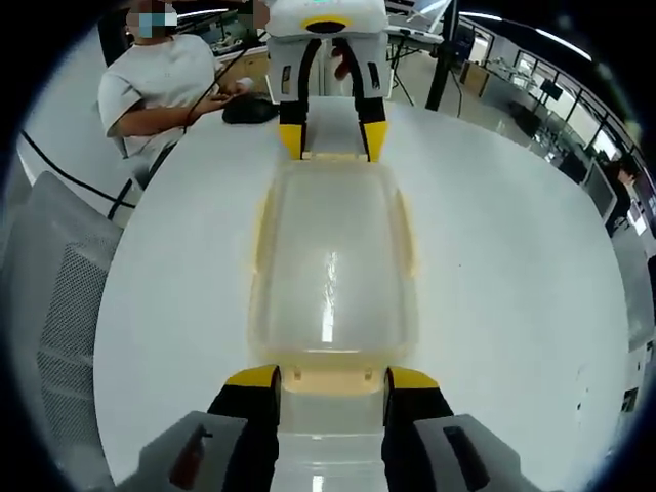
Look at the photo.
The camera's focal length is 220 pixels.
Input: Estimate the distance between the camera and the surface at x=450, y=283. Use cm.
Output: 14.5
Input: Which sits closer to the camera, the surface at x=445, y=388 or the surface at x=478, y=248, in this frame?
Output: surface at x=445, y=388
Input: How far does the camera sit from the surface at x=201, y=247, in cm?
Output: 16.0
Input: What's the z-distance of the surface at x=270, y=362 from the camera, in cm?
Output: 12.4
